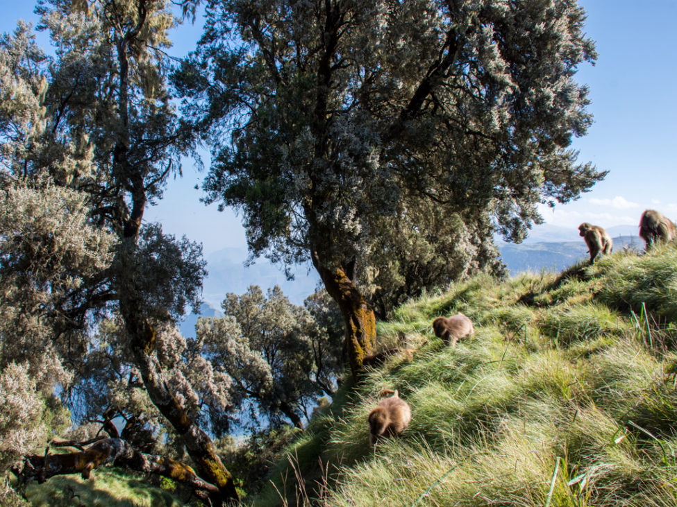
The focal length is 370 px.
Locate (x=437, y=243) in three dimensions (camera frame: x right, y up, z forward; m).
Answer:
(3.38, 0.33, 12.50)

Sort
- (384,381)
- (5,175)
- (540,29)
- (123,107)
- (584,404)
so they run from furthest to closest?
(123,107)
(5,175)
(540,29)
(384,381)
(584,404)

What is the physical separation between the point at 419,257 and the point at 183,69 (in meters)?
10.6

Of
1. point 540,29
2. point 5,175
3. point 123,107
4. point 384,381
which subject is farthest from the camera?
point 123,107

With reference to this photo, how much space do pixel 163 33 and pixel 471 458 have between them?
15.8 m

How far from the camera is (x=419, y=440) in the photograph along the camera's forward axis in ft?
12.0

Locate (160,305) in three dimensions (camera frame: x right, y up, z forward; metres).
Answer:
(-5.19, -1.52, 10.66)

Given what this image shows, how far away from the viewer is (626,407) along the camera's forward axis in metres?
2.61

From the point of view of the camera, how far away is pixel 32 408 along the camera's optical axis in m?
8.36

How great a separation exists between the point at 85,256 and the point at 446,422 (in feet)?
29.7

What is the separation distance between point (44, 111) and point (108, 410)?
13698 millimetres

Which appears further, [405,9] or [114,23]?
[114,23]

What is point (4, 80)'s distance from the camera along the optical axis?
9183mm

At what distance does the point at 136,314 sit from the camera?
1044 cm

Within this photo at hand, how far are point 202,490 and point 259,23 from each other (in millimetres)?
13204

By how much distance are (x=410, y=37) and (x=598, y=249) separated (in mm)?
6004

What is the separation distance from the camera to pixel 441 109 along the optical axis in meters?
9.56

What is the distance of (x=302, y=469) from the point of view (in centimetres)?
605

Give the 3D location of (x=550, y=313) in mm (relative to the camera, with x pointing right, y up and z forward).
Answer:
(3170, -894, 5468)

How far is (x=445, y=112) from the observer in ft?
29.7

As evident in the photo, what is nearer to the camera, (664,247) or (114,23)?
(664,247)

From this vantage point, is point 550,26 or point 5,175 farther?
point 5,175

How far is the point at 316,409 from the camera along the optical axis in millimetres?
11805
